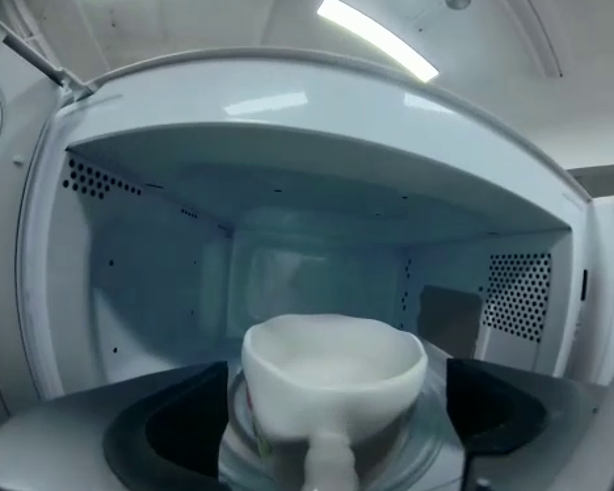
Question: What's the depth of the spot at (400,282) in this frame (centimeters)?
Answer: About 30.2 centimeters.

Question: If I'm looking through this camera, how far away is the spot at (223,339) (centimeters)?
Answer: About 30.4 centimeters.

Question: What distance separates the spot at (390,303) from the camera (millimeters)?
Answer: About 316 millimeters.

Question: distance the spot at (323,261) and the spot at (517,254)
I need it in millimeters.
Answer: About 265 millimeters.

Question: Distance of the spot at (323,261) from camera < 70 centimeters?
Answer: Yes.

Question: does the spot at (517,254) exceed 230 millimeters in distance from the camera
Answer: No.

